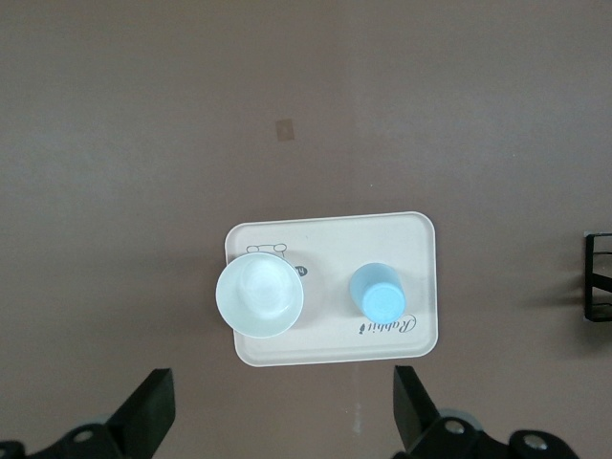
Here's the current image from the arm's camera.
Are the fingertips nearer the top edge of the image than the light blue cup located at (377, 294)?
No.

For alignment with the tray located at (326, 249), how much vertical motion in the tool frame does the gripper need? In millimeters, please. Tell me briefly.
Approximately 6 millimetres up.

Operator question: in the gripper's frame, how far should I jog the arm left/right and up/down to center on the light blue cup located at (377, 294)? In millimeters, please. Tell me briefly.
The gripper should go 95 millimetres right and 40 millimetres down.

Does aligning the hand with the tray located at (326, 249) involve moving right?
yes

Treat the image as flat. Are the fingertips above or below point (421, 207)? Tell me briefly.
The fingertips appear below point (421, 207) in the image.

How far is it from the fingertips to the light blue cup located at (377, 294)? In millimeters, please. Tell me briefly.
approx 316 millimetres

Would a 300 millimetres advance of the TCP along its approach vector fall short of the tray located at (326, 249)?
yes

